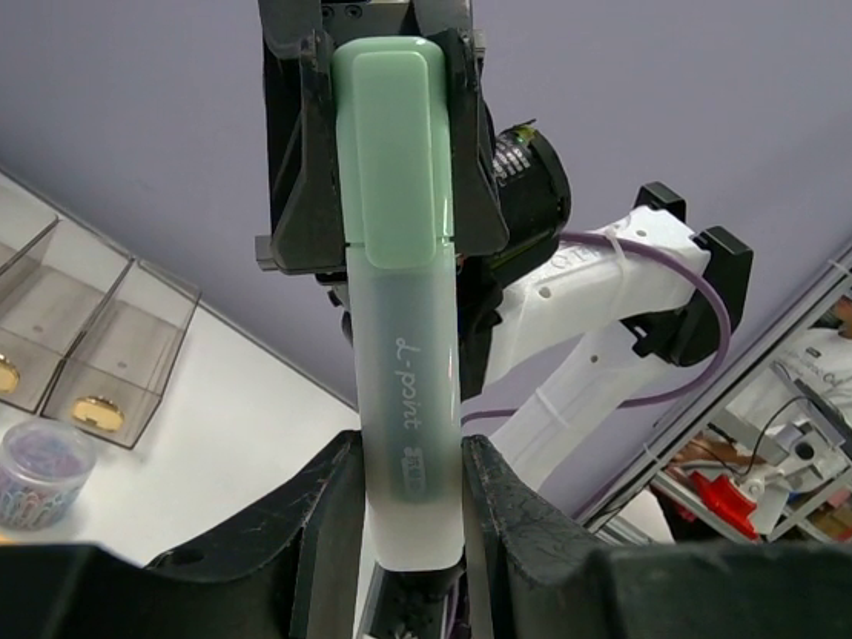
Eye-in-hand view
1. What does the green highlighter measure across? Tell me briefly.
Approximately 2.3 cm.
2. Compute the real length of the green highlighter. Tell me briefly.
12.0 cm.
